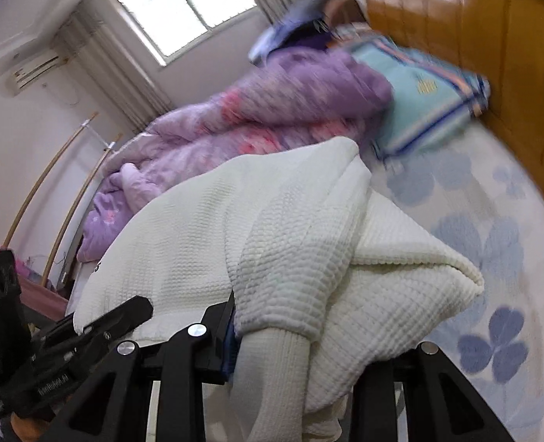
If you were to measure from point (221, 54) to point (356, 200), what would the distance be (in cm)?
319.4

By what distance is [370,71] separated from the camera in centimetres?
43.8

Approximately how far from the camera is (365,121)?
56.5 centimetres

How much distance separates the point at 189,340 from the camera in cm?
6.9

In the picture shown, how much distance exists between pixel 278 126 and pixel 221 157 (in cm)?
18.3

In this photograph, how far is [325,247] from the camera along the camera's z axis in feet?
0.25

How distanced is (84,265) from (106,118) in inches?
103.20

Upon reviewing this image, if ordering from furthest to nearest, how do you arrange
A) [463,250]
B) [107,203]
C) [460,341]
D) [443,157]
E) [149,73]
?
[149,73] → [107,203] → [443,157] → [463,250] → [460,341]

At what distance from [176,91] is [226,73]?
750 mm

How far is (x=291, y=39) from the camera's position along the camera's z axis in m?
1.46

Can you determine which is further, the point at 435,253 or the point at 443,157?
the point at 443,157

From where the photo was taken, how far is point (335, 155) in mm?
116

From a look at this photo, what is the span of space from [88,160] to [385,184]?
3210 millimetres

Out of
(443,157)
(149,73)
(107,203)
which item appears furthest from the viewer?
(149,73)

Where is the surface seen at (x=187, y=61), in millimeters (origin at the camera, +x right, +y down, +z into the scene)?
(-1086, -2061, 2450)

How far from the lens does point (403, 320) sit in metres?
0.06

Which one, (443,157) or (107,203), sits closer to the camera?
(443,157)

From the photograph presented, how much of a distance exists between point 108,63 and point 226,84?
1726mm

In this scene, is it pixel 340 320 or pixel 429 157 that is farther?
pixel 429 157

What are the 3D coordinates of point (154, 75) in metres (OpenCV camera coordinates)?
(-1.594, -1.978, 2.526)

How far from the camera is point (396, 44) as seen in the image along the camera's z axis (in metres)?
0.68

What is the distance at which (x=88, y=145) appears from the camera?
7.592 feet

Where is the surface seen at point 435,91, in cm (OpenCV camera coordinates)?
(43.6, -35.2, 46.4)
